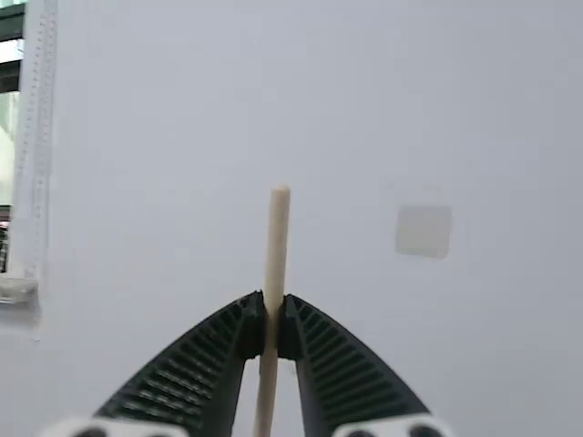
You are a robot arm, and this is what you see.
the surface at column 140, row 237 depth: 56 centimetres
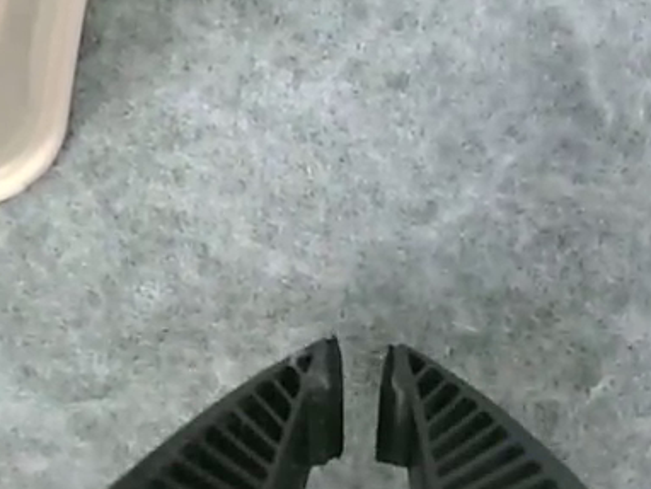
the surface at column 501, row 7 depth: 18 centimetres
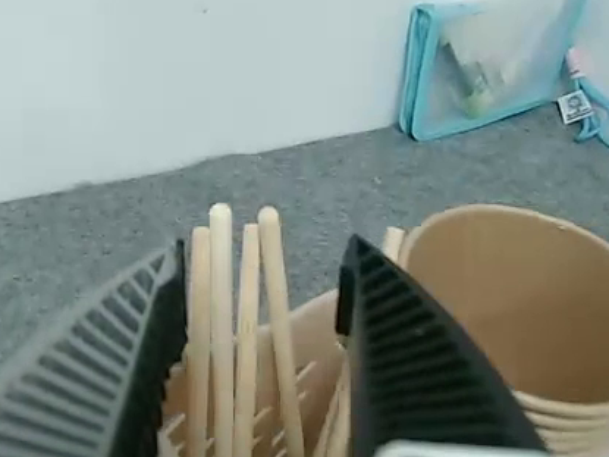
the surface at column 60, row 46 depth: 40 centimetres
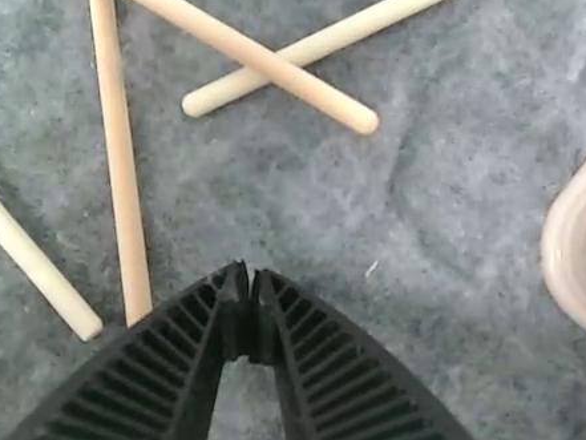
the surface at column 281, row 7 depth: 14 centimetres
